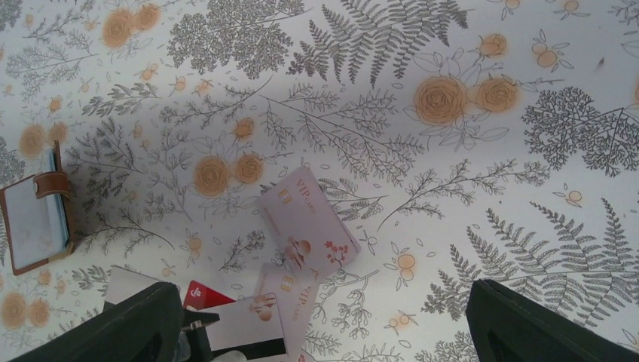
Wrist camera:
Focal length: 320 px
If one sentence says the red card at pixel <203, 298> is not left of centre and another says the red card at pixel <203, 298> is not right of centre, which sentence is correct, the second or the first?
The second.
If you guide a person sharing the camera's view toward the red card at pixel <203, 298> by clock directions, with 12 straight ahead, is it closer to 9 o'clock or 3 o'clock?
9 o'clock.
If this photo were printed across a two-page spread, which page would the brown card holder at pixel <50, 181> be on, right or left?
Left.
